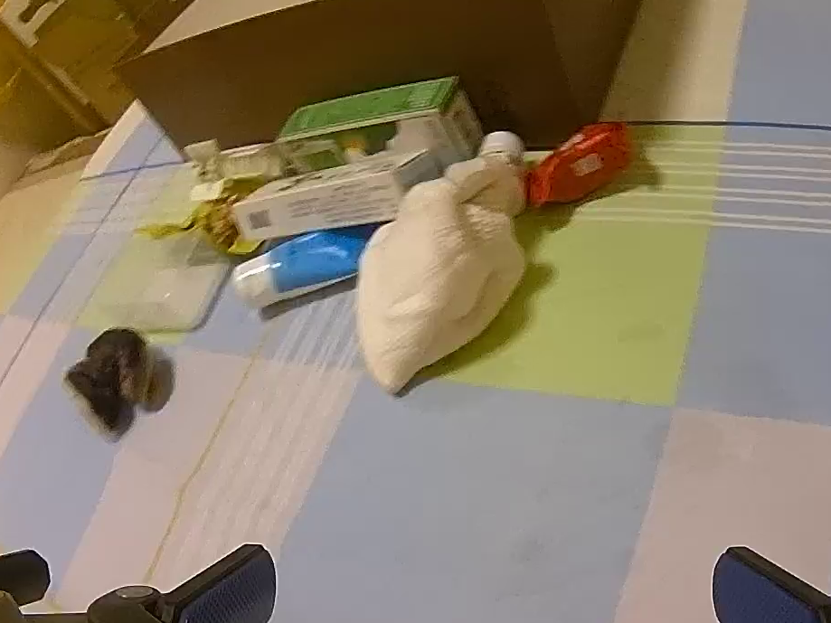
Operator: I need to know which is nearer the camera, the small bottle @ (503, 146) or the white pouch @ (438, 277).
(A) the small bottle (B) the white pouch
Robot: (B) the white pouch
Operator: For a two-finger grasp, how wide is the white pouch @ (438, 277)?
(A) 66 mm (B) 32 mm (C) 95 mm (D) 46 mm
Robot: (A) 66 mm
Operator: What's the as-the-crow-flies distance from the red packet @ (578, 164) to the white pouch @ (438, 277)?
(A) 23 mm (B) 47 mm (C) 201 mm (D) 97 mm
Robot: (D) 97 mm
